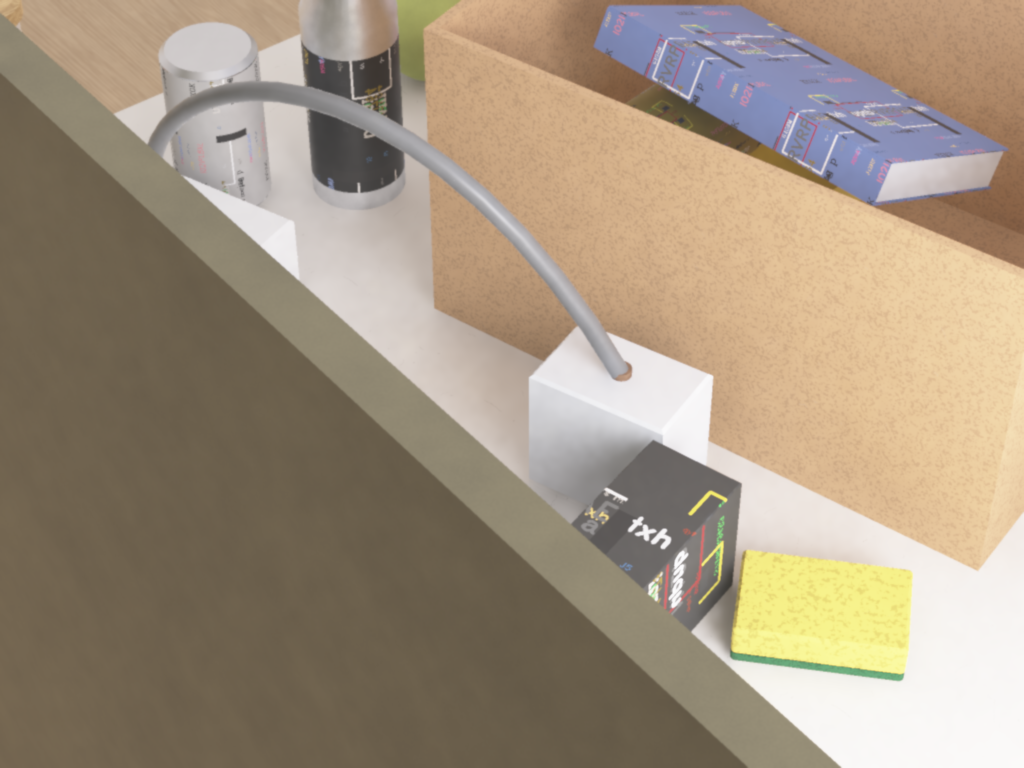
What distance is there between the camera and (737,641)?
122.5cm

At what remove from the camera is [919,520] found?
1291 mm

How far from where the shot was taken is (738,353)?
4.277ft

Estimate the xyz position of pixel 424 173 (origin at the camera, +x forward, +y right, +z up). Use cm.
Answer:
(156.5, -6.2, 15.0)

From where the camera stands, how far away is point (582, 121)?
1271 mm

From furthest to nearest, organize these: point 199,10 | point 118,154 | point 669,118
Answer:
point 199,10 → point 669,118 → point 118,154

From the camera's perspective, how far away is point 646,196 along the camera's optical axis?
1275 millimetres

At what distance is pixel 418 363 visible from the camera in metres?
1.42

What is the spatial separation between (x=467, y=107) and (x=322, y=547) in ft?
1.92

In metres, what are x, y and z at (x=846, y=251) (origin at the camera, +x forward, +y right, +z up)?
(1.204, 0.183, 0.072)

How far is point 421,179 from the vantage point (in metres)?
1.56

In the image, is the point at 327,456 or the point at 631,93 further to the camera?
the point at 631,93

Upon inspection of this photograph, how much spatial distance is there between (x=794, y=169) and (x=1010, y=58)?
0.583 ft

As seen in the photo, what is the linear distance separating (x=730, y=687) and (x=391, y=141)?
0.62 meters

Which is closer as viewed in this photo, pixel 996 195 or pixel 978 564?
pixel 978 564

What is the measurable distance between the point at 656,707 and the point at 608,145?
0.68m

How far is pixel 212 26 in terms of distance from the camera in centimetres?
148.6

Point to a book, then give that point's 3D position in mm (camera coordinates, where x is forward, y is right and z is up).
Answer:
(801,101), at (1303, 171, 167)
